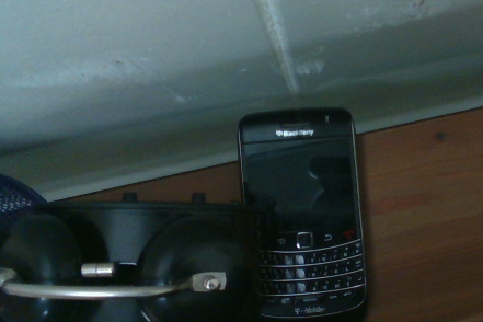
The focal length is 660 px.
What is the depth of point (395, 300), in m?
0.347
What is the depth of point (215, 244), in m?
0.237
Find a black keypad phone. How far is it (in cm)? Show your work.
Position in the image: (302, 215)
Edge pixels: (293, 111), (311, 319)
Size in the image = sqrt((311 - 293)^2 + (319 - 111)^2) = 209 px
True size ≈ 10.4 cm
Distance from the camera = focal length * true size / size in the image = 660 * 10.4 / 209 = 32.8 cm
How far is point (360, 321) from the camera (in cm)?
33.9
